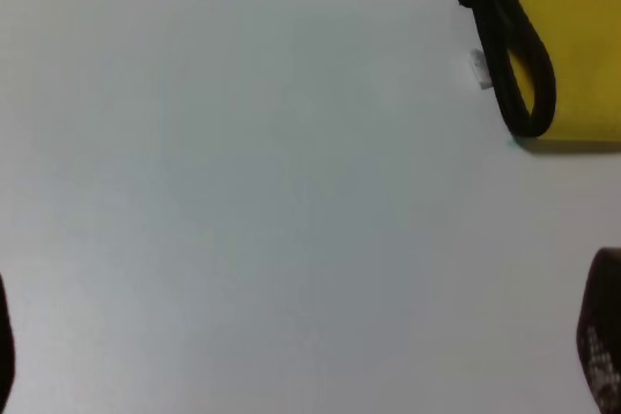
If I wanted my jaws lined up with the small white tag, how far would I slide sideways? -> 11.4 centimeters to the right
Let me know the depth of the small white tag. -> around 38.0 centimeters
